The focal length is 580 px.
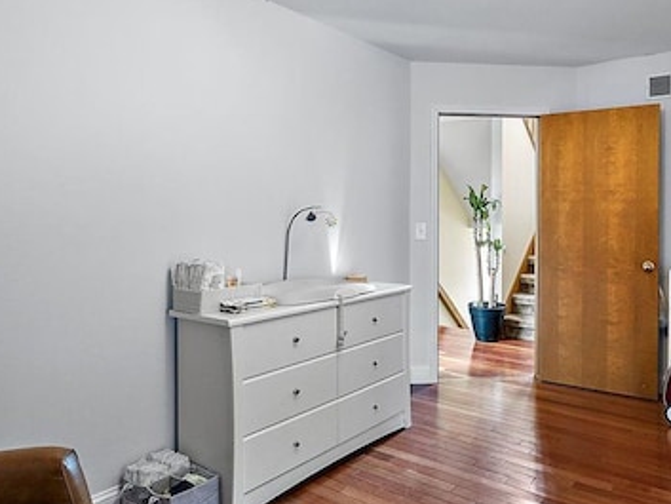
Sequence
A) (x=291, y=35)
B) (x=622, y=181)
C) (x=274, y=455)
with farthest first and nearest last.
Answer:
(x=622, y=181) > (x=291, y=35) > (x=274, y=455)

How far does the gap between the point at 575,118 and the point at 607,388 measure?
1948mm

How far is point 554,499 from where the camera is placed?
8.42ft

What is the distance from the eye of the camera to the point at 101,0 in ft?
7.66

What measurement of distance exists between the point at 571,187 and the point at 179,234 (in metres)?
2.88

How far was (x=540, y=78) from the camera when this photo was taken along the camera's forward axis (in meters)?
4.26

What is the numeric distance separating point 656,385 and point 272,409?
2799 millimetres

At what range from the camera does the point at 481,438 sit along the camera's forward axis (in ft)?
10.7

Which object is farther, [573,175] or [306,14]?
[573,175]

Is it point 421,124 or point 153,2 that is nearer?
point 153,2

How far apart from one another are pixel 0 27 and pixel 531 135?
4.90 m

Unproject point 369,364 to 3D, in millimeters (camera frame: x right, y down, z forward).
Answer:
(192, 595, 3136)

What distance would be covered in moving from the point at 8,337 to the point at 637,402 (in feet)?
12.1

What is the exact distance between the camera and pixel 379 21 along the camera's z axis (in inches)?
131

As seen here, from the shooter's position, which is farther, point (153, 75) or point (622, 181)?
point (622, 181)

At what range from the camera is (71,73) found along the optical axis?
7.42ft

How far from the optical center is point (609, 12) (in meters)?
3.09

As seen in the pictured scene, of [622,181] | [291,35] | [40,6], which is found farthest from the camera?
[622,181]

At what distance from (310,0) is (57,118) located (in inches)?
58.4

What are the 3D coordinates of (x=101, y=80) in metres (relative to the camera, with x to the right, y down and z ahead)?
(-0.94, -0.70, 2.35)

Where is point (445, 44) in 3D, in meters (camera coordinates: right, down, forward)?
(0.74, -1.38, 3.73)

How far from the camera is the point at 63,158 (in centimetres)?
226

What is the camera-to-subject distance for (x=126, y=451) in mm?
2527
